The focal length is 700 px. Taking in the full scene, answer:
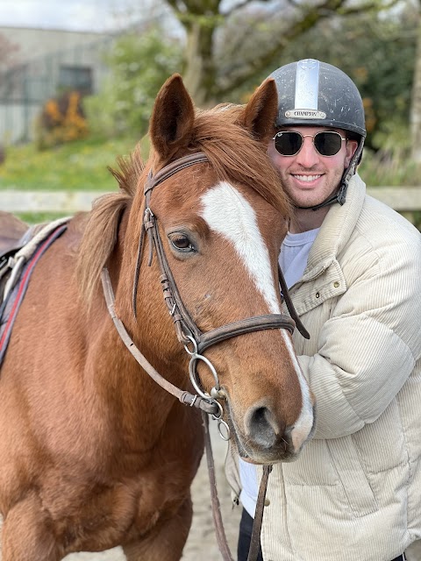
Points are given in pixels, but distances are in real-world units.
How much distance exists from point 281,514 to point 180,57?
1318 cm

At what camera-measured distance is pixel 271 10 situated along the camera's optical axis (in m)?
14.0

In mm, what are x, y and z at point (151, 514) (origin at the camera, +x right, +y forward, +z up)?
(-217, 2555, -858)

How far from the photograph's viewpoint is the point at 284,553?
2.29 m

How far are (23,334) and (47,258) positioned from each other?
13.4 inches

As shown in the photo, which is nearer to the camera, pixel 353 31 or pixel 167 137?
pixel 167 137

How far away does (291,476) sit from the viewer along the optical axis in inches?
88.9

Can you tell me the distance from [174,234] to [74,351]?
2.65 feet

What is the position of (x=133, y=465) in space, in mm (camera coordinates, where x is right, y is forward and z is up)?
(-270, 2453, -652)

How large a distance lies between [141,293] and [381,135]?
487 inches

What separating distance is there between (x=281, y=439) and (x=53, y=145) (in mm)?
15884

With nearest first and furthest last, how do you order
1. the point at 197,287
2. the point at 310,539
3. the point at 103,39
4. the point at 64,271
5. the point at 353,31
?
the point at 197,287 < the point at 310,539 < the point at 64,271 < the point at 353,31 < the point at 103,39

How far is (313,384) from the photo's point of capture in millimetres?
2039

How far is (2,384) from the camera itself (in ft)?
8.64

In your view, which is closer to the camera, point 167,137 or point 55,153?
point 167,137

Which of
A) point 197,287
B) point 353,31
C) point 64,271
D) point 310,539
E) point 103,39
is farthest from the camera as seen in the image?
point 103,39

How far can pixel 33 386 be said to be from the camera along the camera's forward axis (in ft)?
8.25

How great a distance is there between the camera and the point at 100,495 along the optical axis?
2.43 m

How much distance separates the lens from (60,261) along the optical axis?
8.98ft

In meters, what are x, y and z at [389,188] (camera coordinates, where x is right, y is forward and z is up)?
(1.53, 5.94, 0.78)

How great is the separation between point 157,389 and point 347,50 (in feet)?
42.7

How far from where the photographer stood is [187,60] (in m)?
10.4
